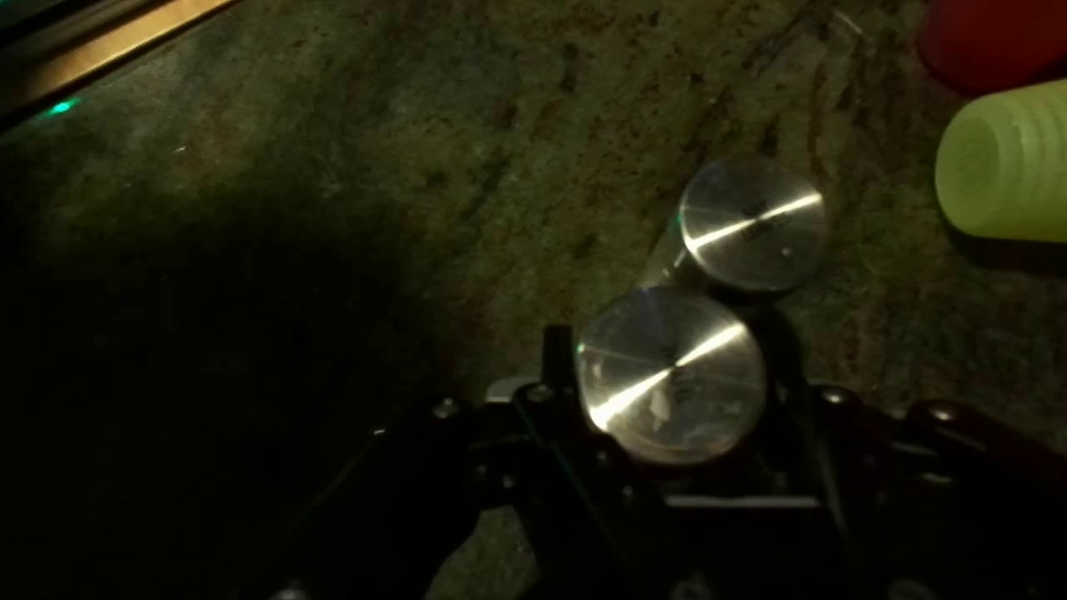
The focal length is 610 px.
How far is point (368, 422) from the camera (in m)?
0.242
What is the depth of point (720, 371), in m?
0.140
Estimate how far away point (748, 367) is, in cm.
14.1
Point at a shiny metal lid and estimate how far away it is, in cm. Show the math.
Position in the image: (672, 377)
Edges: (605, 310), (737, 442)
Span in pixels = √((737 - 605)² + (442 - 310)²) = 187 px
Actual span ≈ 4.3 cm
Depth = focal length · actual span / span in pixels = 610 · 4.3 / 187 = 14.0 cm
